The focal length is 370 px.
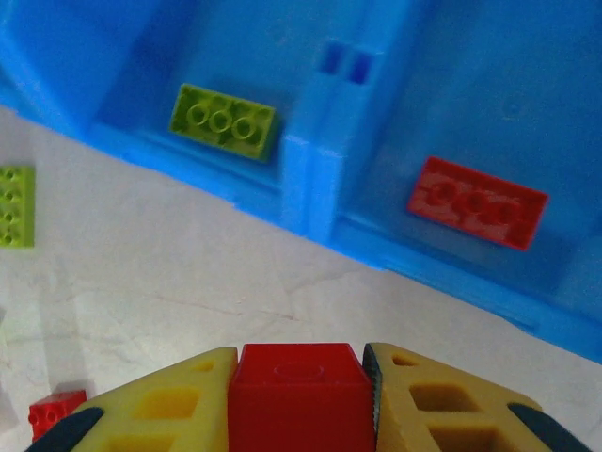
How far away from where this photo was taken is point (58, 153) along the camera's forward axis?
0.282 meters

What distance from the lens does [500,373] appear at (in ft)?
0.713

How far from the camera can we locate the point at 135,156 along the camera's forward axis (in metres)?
0.206

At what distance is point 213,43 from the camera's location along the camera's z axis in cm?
25.0

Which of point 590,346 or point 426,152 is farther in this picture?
point 426,152

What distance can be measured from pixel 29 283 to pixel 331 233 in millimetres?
256

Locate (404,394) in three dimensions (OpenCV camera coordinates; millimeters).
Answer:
(20, 30, 67)

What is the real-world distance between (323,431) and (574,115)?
22.6cm

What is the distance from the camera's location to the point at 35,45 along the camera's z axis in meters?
0.164

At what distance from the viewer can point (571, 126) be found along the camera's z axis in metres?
0.207

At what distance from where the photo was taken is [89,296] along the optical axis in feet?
0.906

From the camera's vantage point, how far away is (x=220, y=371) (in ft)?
0.253

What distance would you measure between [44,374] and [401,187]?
300mm

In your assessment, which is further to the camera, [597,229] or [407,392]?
[597,229]

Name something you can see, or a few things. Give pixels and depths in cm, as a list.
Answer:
- held red brick [301, 407]: 7.7 cm

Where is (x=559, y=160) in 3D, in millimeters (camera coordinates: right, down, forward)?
(149, -38, 208)

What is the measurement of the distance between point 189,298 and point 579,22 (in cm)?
29.2
